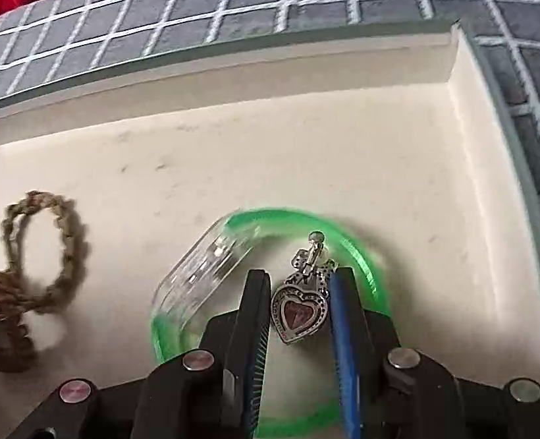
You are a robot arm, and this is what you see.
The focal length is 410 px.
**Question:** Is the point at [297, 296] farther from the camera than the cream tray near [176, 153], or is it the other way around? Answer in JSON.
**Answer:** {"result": "cream tray near [176, 153]"}

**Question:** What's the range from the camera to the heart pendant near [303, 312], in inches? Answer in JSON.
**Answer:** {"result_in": 5.0}

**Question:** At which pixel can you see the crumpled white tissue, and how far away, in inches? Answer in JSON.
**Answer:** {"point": null, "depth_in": null}

